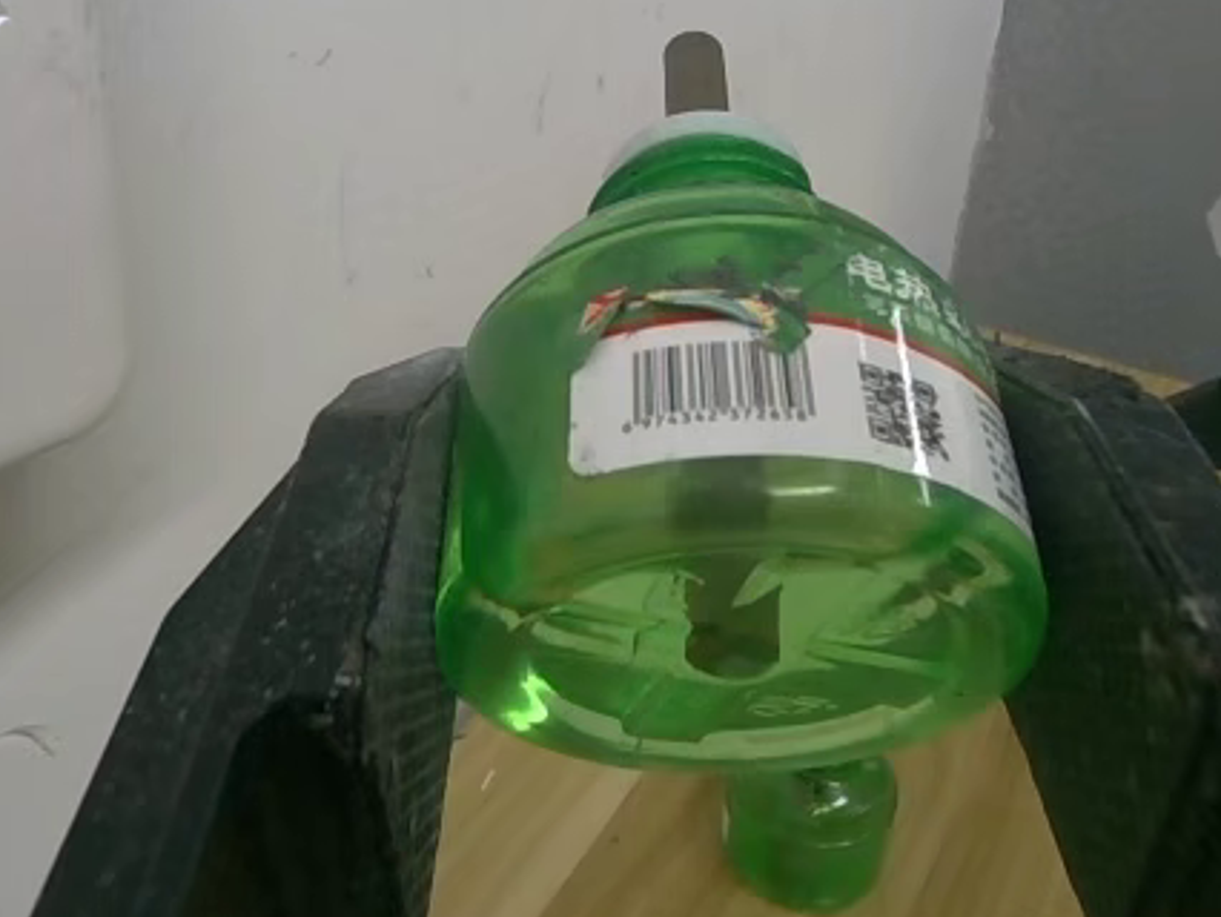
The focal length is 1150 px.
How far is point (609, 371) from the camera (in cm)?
7.0
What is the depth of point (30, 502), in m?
0.191
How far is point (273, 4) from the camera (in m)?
0.208
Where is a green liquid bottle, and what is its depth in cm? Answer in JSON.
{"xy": [749, 477], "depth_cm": 6.4}
